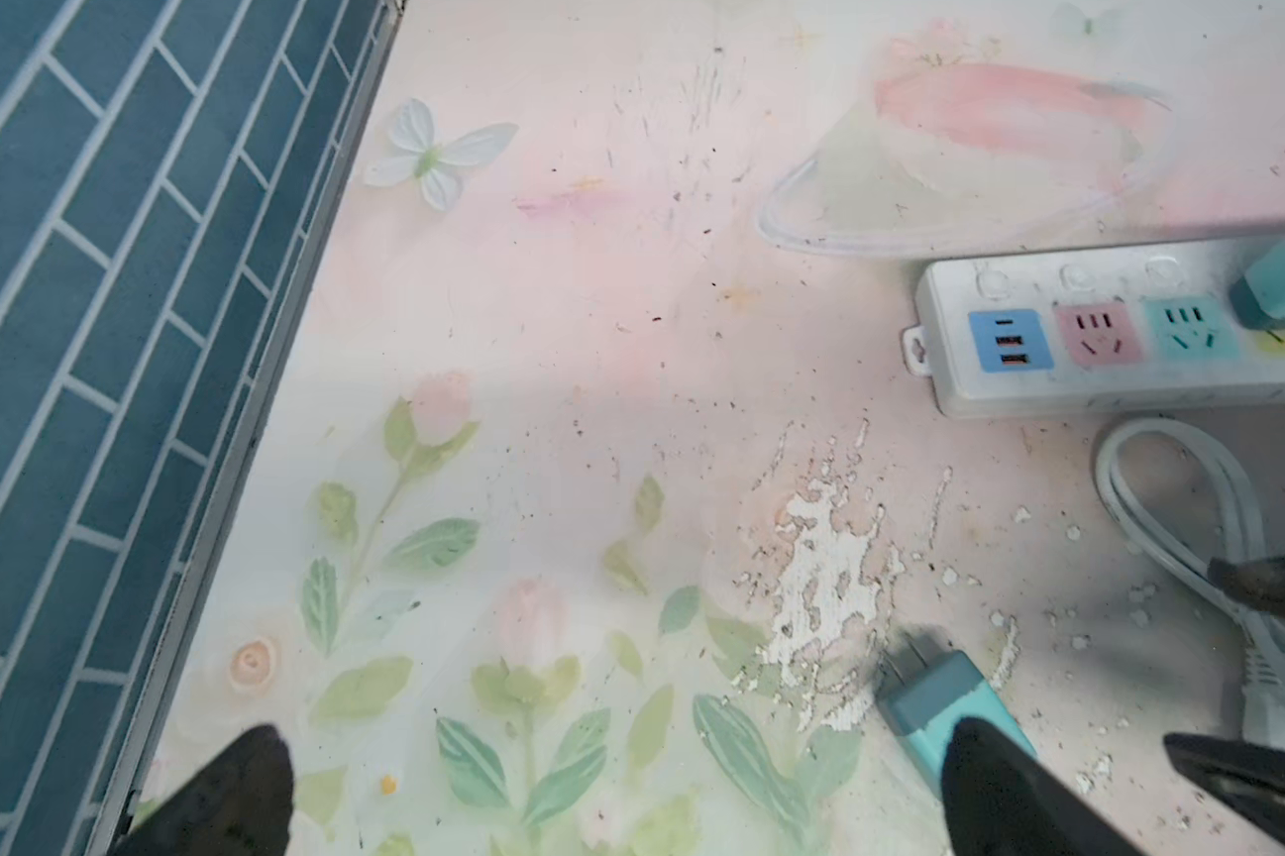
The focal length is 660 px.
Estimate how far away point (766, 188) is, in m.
0.45
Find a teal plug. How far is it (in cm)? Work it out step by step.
Position in the image: (936, 688)
Edges: (903, 744), (990, 685)
Apparent size = sqrt((990 - 903)^2 + (744 - 685)^2) = 105 px
Real size ≈ 4.4 cm
Depth = focal length * real size / apparent size = 660 * 4.4 / 105 = 27.7 cm
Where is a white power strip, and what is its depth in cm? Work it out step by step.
Position in the image: (1088, 328)
Edges: (1218, 239), (1227, 404)
Apparent size = sqrt((1227 - 1218)^2 + (404 - 239)^2) = 165 px
Real size ≈ 8.2 cm
Depth = focal length * real size / apparent size = 660 * 8.2 / 165 = 32.8 cm
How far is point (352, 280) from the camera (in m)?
0.46
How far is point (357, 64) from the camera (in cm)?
63.4
